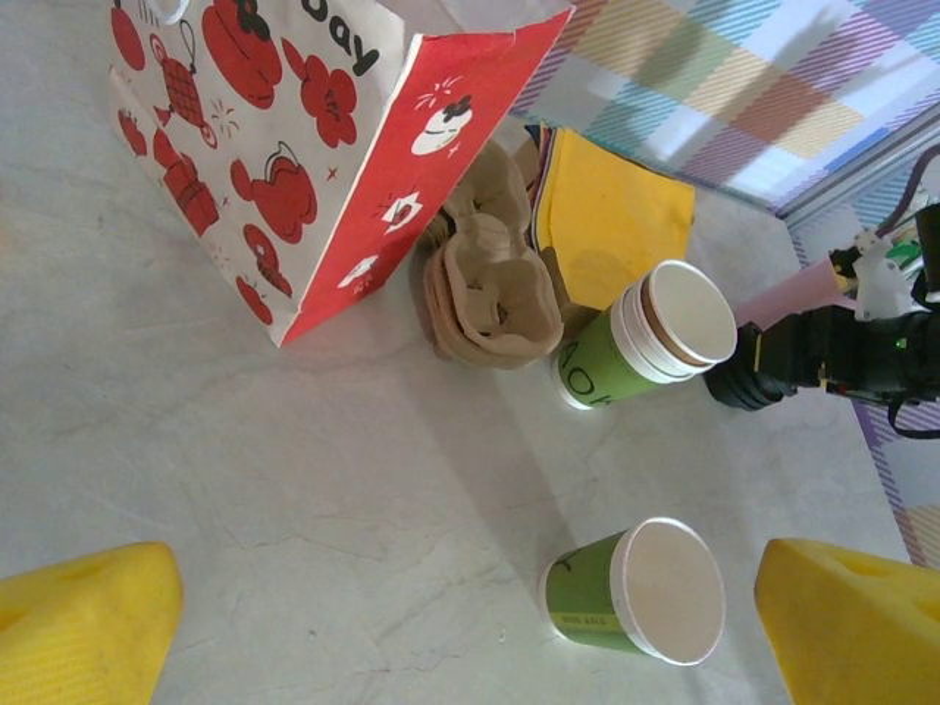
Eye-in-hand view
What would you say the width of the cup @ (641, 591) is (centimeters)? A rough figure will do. 8 centimeters
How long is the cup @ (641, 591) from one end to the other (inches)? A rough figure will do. 5 inches
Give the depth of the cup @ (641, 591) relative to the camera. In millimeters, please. 406 millimeters
